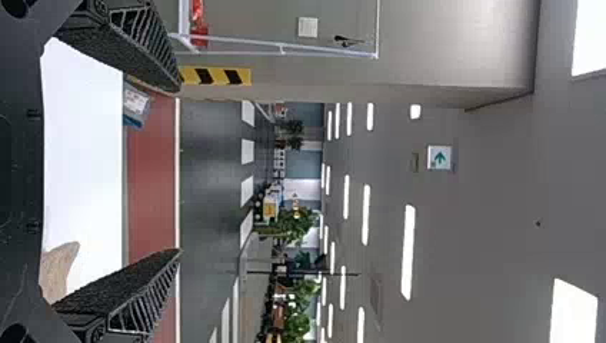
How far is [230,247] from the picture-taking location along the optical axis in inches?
228.19

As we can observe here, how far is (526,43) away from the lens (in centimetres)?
203.2

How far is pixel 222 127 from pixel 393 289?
364.7 centimetres

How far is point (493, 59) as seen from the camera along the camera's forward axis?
2.035 meters

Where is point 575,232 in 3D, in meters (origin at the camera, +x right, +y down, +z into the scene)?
(1.538, 0.351, 1.732)

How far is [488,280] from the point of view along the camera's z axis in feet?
8.180

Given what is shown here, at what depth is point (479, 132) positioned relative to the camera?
2.670m

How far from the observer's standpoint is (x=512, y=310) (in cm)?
221.9

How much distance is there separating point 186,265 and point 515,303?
2979 millimetres

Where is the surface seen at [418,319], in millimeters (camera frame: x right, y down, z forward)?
(1426, 1855, 3818)

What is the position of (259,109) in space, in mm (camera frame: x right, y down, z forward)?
(-1385, -1928, 9805)

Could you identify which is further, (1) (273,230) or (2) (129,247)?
(1) (273,230)

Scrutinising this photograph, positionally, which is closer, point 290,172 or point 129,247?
point 129,247

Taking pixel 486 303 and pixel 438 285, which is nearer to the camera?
pixel 486 303

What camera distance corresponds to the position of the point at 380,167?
5.635m

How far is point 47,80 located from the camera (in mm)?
372

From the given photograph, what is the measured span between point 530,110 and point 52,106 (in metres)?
2.538

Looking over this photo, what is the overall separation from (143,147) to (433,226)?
301.8 centimetres

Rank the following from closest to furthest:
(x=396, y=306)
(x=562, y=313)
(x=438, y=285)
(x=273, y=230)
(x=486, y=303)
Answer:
1. (x=562, y=313)
2. (x=486, y=303)
3. (x=438, y=285)
4. (x=396, y=306)
5. (x=273, y=230)

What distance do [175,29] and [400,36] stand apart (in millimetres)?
1448

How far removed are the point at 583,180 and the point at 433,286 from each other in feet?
7.050

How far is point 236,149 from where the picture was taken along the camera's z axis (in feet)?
19.983

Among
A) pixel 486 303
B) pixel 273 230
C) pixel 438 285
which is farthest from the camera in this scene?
pixel 273 230
